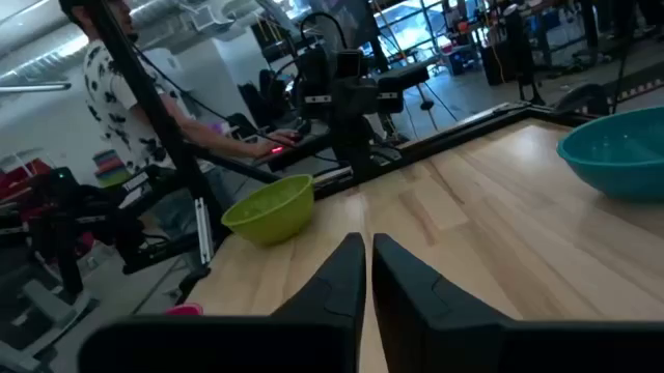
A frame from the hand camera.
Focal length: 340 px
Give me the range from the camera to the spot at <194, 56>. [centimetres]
447
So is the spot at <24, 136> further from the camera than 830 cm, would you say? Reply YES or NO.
NO
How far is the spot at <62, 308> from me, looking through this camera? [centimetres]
168
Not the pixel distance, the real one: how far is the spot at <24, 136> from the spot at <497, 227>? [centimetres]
505
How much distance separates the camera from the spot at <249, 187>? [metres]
0.82
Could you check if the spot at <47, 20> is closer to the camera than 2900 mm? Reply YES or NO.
NO
